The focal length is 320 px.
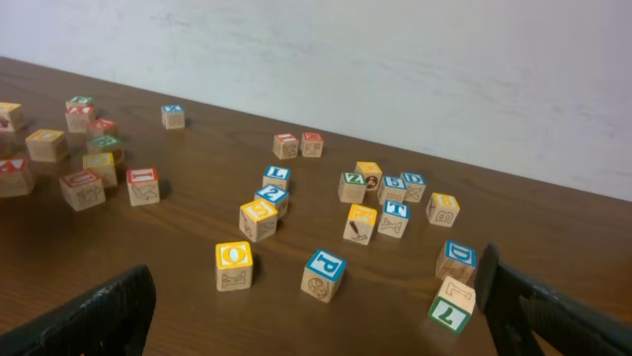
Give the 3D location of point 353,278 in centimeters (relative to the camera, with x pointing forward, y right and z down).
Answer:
(32.0, 4.0, 10.1)

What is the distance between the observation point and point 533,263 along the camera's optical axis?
0.389 m

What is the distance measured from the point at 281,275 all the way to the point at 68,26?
26.82 inches

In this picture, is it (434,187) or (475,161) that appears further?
(475,161)

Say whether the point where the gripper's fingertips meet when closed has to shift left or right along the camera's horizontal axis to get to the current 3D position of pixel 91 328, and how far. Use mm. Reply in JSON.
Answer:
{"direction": "left", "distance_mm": 46}

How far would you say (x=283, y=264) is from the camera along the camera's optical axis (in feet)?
1.047

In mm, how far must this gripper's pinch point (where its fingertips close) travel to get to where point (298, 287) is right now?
215

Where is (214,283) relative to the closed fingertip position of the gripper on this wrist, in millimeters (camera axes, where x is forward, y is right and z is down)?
(192, -88, 61)

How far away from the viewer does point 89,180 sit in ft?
1.096

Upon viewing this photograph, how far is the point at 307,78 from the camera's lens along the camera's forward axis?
1.923 ft

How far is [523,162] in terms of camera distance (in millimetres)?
583

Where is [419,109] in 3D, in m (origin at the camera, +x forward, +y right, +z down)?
(0.574, 0.190, -0.121)

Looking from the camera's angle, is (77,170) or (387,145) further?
(387,145)

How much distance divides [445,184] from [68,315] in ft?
1.743

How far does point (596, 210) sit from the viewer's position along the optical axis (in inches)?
21.04

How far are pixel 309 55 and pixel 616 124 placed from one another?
1.718 ft

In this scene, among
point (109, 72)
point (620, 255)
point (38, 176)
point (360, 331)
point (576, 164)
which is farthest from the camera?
point (109, 72)

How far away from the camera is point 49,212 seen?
1.075 ft

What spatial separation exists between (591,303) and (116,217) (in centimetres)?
52.2

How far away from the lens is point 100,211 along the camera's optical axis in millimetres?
340

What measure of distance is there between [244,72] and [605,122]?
62.9 centimetres

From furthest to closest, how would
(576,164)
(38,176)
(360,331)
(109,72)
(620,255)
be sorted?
(109,72), (576,164), (620,255), (38,176), (360,331)

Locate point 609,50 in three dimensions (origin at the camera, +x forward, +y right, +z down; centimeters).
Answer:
(47.7, 44.5, -18.8)

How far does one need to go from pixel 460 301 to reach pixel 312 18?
1.548 feet

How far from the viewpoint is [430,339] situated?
274 millimetres

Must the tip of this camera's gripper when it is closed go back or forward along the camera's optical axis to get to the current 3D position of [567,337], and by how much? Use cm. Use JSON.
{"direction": "back", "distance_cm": 3.3}

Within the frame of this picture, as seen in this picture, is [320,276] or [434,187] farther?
[434,187]
